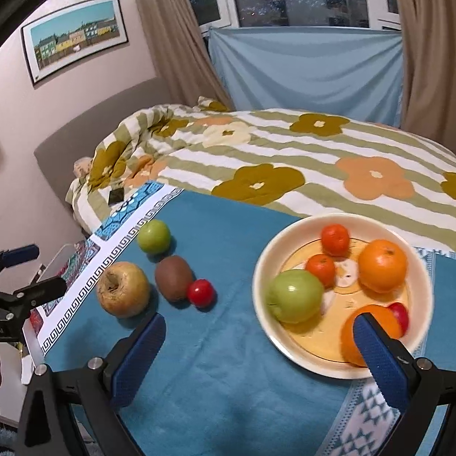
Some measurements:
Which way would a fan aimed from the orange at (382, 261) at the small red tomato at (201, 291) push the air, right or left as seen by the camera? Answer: left
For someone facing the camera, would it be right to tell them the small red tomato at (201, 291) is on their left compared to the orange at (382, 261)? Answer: no
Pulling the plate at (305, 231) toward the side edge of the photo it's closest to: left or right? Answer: right
